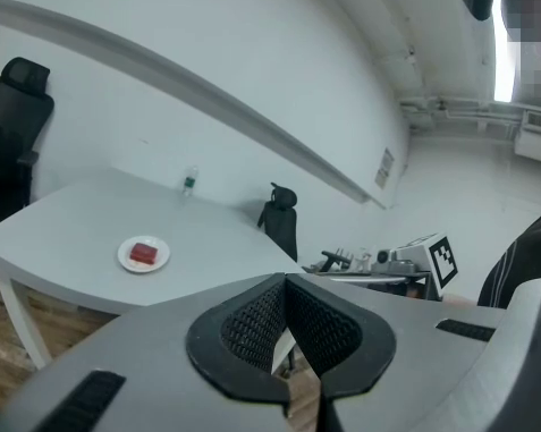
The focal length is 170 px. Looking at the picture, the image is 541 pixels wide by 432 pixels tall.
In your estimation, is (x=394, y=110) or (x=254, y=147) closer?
(x=254, y=147)

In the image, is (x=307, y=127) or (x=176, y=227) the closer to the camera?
(x=176, y=227)

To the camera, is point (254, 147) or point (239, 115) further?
point (254, 147)

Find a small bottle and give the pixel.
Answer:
(187, 181)

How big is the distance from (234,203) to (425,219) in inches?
105.52

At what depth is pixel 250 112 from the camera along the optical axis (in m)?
1.082

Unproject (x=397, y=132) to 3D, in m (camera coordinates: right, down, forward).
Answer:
(1.921, -1.219, 2.001)

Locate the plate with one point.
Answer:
(124, 261)

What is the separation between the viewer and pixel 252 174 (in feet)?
4.387

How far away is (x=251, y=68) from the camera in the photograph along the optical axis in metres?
0.877

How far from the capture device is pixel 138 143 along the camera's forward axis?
877 mm

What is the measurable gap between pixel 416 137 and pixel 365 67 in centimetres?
185.4

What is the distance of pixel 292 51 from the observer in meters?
0.934

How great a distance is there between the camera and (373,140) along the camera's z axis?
5.742 feet

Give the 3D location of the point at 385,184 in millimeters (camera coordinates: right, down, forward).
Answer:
(1710, -437, 2222)

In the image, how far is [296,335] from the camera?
98 mm

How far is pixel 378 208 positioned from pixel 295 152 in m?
1.876

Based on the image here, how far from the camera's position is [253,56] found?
844 millimetres

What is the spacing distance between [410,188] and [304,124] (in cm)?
230.0
